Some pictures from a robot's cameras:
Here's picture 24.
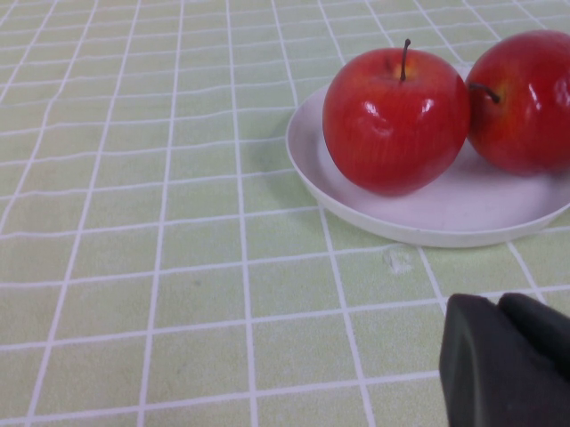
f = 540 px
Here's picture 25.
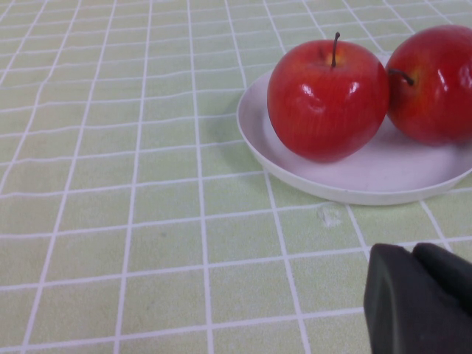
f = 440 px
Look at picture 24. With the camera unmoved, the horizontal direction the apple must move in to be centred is left.
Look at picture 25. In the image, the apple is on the right.
